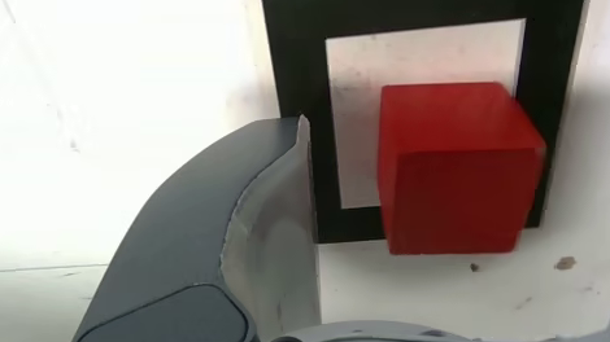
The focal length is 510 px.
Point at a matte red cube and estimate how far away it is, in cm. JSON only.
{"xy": [460, 148], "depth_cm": 13.8}
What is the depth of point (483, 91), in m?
0.162
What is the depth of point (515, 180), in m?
0.142
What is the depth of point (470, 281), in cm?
22.4
